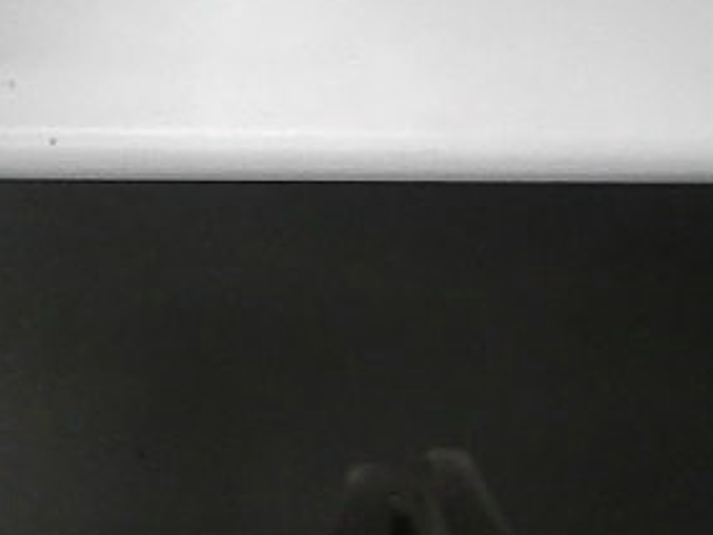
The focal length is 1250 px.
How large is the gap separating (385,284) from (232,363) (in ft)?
0.523

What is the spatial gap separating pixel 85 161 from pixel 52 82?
2.7 centimetres

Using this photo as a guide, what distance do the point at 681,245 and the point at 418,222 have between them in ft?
0.814

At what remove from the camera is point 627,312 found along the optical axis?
45.62 inches

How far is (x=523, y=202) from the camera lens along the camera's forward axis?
119.1cm

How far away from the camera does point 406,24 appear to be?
0.389m

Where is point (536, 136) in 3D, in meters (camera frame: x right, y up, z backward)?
(0.054, 0.040, -0.376)

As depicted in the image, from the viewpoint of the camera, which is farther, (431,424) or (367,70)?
(431,424)

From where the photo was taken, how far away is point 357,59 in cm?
38.6

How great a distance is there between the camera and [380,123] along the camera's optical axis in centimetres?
37.9

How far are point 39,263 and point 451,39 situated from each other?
2.893 ft

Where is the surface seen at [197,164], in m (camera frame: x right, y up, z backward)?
(-0.048, 0.032, -0.383)

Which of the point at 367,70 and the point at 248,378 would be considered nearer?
the point at 367,70

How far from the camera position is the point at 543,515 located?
111.4 cm

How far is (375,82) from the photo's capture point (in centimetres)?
38.3

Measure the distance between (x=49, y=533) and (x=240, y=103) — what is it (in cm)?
83.8

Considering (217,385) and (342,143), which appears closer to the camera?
(342,143)

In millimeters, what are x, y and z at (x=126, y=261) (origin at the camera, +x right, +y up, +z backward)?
(-218, 6, -1196)

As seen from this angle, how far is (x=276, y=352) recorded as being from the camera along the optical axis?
3.828 feet

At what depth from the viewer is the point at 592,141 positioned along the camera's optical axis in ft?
1.231

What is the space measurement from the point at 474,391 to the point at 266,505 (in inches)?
8.41
